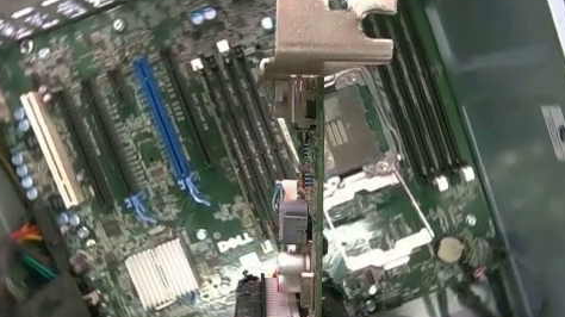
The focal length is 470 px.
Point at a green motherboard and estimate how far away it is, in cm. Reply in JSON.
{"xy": [149, 91], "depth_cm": 33.4}
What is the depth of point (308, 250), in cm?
13.2
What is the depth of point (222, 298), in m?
0.36
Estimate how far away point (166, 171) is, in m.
0.35
